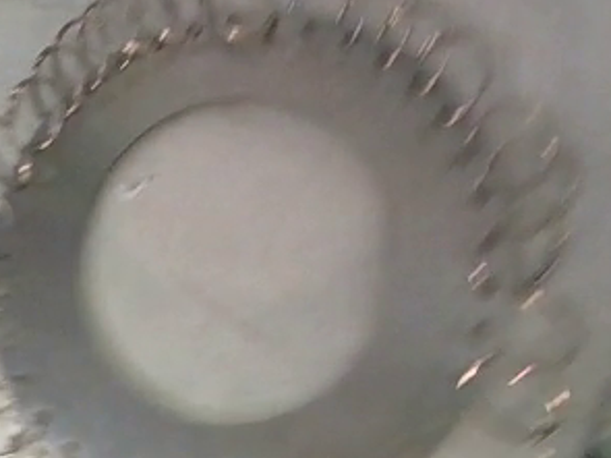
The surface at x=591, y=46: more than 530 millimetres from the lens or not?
No

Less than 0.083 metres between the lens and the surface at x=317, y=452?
No

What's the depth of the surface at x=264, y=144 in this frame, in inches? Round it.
9 inches

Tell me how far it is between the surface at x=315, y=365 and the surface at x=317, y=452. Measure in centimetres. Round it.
2 centimetres

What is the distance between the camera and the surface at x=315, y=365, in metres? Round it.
0.21 metres

